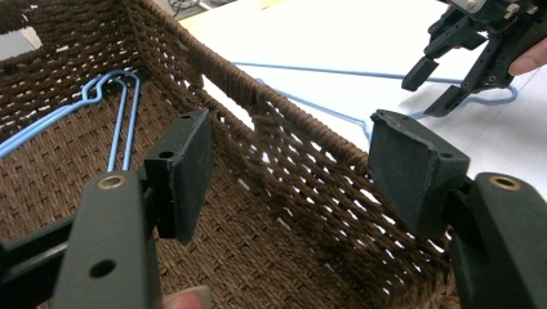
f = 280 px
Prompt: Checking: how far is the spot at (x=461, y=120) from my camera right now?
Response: 32.8 cm from the camera.

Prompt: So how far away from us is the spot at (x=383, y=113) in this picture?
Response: Close to 10.5 cm.

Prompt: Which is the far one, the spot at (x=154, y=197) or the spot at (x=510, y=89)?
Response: I'd go with the spot at (x=510, y=89).

